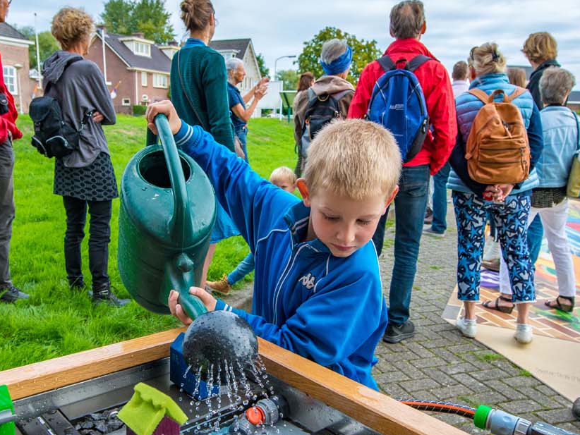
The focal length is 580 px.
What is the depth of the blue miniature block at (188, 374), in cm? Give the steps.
Edge pixels: (174, 339), (213, 396)
Real size ≈ 16.3 cm
Size in pixels = √((213 - 174)² + (396 - 339)²) = 69 px
Distance from the camera = focal length · real size / size in pixels = 580 · 16.3 / 69 = 137.0 cm
